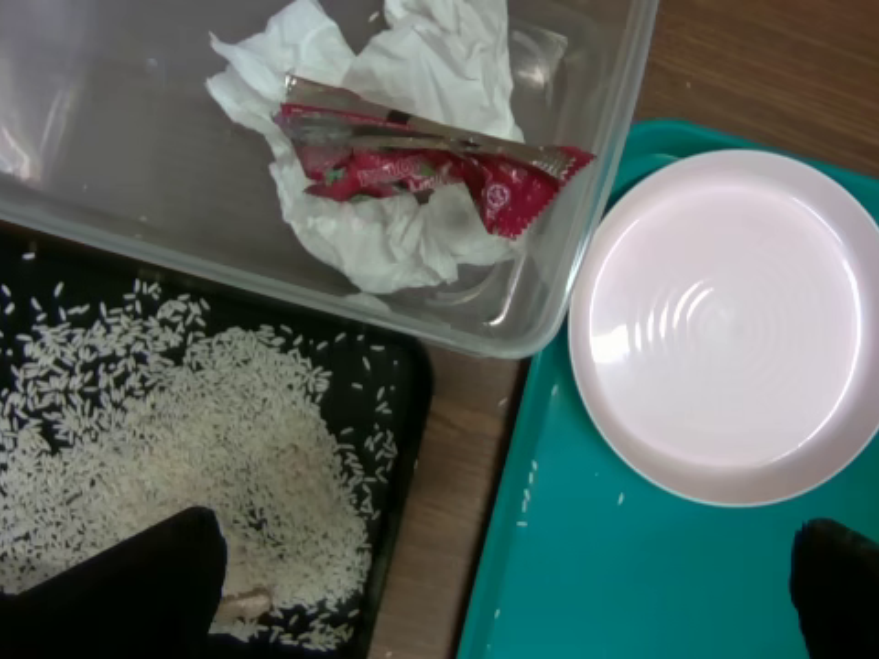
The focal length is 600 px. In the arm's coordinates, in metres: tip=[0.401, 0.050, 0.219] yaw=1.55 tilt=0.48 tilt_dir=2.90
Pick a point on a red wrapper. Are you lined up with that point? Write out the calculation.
Red wrapper: pixel (376, 152)
Spot straight below the gripper: (459, 399)
Error right in the picture ~ -0.038 m
Error up in the picture ~ 0.111 m
Picture right, in the arm's axes = (cos(yaw), sin(yaw)) = (cos(1.55), sin(1.55)) = (0.021, 1.000)
Picture up, in the arm's axes = (-sin(yaw), cos(yaw)) = (-1.000, 0.021)
Move = error right * picture right + error up * picture up = -0.038 * (0.021, 1.000) + 0.111 * (-1.000, 0.021) = (-0.112, -0.036) m
Target = tip + move = (0.401, 0.050) + (-0.112, -0.036) = (0.289, 0.014) m
Length of the move = sqrt((-0.112)**2 + (-0.036)**2) = 0.118 m
Lined up (within 0.02 m)? 0.118 >= 0.02, so no
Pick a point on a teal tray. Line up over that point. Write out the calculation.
Teal tray: pixel (641, 577)
Spot straight below the gripper: (459, 399)
Error right in the picture ~ 0.102 m
Error up in the picture ~ -0.098 m
Picture right, in the arm's axes = (cos(yaw), sin(yaw)) = (cos(1.55), sin(1.55)) = (0.021, 1.000)
Picture up, in the arm's axes = (-sin(yaw), cos(yaw)) = (-1.000, 0.021)
Move = error right * picture right + error up * picture up = 0.102 * (0.021, 1.000) + (-0.098) * (-1.000, 0.021) = (0.100, 0.100) m
Target = tip + move = (0.401, 0.050) + (0.100, 0.100) = (0.501, 0.150) m
Length of the move = sqrt(0.100**2 + 0.100**2) = 0.141 m
Lined up to begin with (within 0.02 m)? 0.141 >= 0.02, so no
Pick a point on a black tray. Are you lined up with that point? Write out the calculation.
Black tray: pixel (96, 273)
Spot straight below the gripper: (459, 399)
Error right in the picture ~ -0.181 m
Error up in the picture ~ 0.062 m
Picture right, in the arm's axes = (cos(yaw), sin(yaw)) = (cos(1.55), sin(1.55)) = (0.021, 1.000)
Picture up, in the arm's axes = (-sin(yaw), cos(yaw)) = (-1.000, 0.021)
Move = error right * picture right + error up * picture up = -0.181 * (0.021, 1.000) + 0.062 * (-1.000, 0.021) = (-0.066, -0.180) m
Target = tip + move = (0.401, 0.050) + (-0.066, -0.180) = (0.335, -0.130) m
Length of the move = sqrt((-0.066)**2 + (-0.180)**2) = 0.192 m
Lined up (within 0.02 m)? 0.192 >= 0.02, so no
